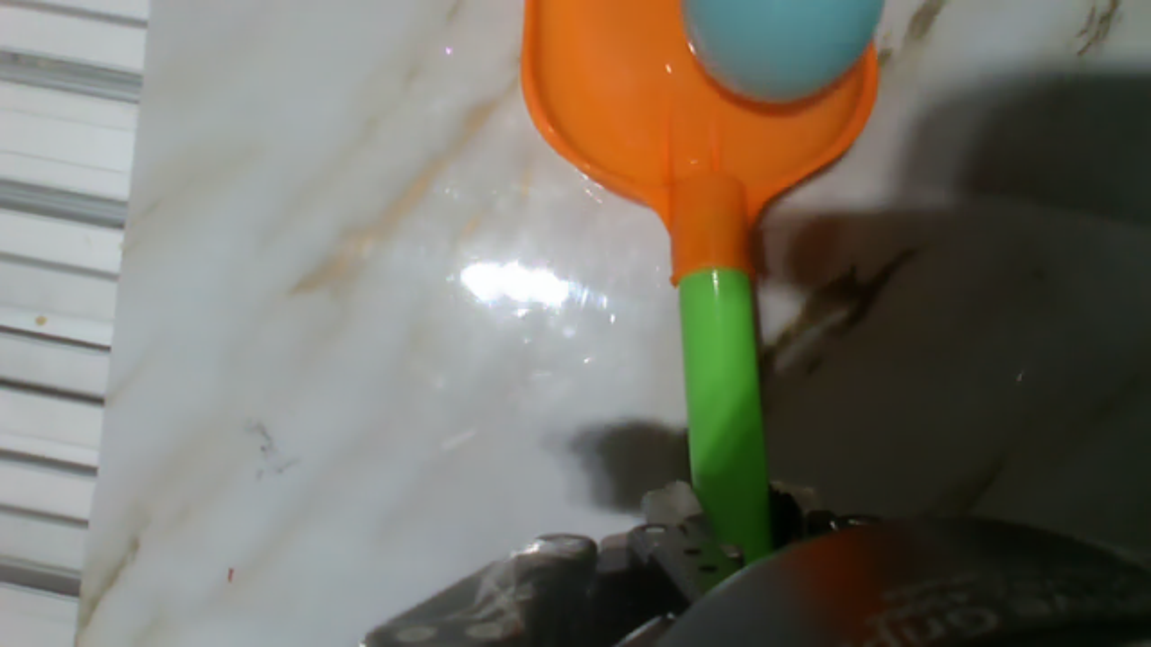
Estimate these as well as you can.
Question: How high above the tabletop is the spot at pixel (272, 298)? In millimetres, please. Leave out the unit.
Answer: 0

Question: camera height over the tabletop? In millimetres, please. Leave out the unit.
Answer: 285

